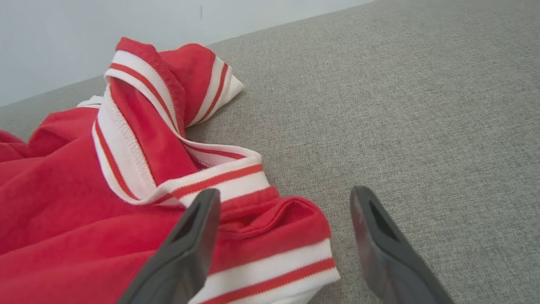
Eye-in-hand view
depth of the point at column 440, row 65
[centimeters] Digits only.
21.3
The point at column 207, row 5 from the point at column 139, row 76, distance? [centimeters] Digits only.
36.5
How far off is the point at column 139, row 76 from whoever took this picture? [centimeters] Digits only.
16.5
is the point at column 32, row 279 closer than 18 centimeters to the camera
yes
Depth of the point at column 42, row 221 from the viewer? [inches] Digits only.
6.4
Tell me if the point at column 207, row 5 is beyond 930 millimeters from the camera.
no
